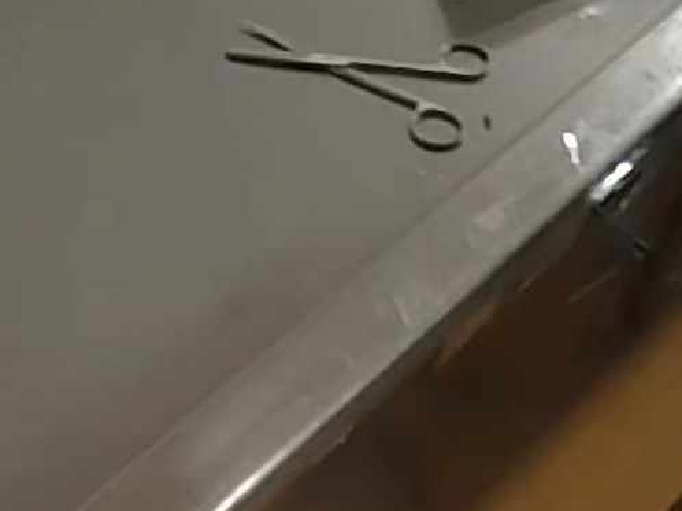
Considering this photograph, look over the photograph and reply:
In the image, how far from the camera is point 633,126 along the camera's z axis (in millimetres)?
498

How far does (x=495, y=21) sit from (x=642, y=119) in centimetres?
11.2

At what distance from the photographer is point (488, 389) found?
1.394 metres

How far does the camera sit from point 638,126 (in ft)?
1.639

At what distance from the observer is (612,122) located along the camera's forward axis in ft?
1.629

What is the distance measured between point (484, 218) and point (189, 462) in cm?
16.2

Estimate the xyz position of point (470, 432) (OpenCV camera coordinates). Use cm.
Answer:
(17.0, 23.2, 138.5)

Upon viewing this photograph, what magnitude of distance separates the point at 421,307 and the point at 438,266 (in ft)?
0.070

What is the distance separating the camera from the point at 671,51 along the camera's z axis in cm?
52.0

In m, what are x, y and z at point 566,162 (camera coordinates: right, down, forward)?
(0.101, -0.042, 0.477)

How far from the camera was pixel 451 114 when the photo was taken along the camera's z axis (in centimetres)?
54.0

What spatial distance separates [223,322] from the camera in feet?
1.535

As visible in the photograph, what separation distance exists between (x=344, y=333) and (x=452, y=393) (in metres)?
0.968

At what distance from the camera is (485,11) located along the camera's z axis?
57.6cm

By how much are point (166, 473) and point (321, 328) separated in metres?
0.084

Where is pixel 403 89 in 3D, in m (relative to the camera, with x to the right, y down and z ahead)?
(0.032, -0.085, 0.549)

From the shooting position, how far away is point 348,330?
1.423 ft

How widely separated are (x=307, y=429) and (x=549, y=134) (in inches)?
6.91
